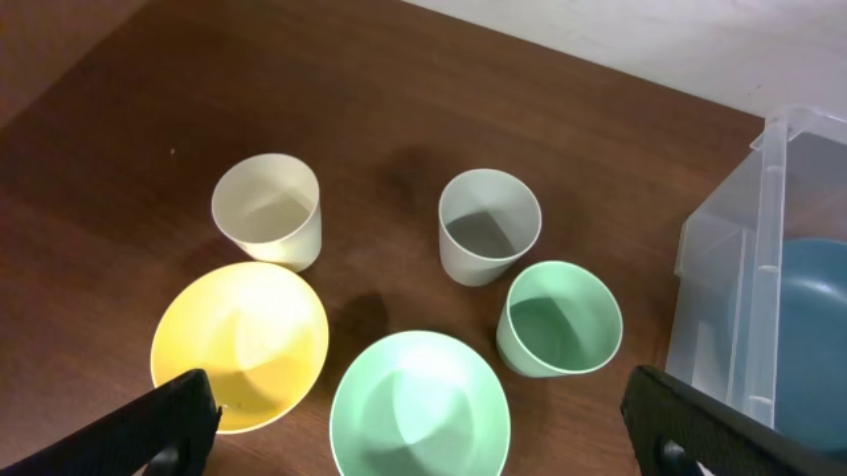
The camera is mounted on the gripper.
Query: what's the side-to-side gap from the fingers to the container at pixel (774,206)
Reply in plain English.
Result: I'd say 214 millimetres to the right.
Query: how far left-right is the yellow bowl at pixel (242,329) relative to the hand
Reply in plain English.
Result: Approximately 147 millimetres to the left.
Query: How much distance separates the camera from the yellow bowl? Reply in plain English.
Result: Approximately 349 millimetres.
